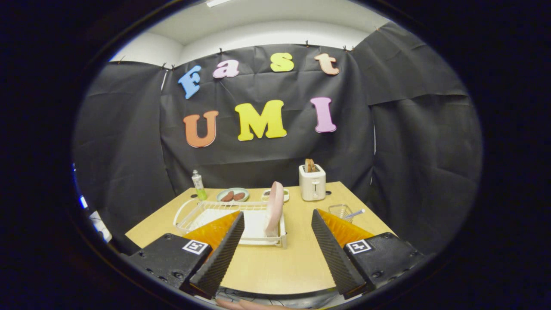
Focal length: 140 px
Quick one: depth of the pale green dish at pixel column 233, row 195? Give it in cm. Roughly 73.1 cm.
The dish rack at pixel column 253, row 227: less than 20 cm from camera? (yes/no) no
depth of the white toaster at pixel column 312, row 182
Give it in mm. I'd say 622 mm.
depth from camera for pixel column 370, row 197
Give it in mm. 947 mm.
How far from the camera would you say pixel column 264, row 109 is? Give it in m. The camera is 0.868 m from pixel column 264, row 109.
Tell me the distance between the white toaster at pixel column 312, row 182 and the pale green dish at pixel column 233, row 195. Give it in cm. roughly 44.4 cm
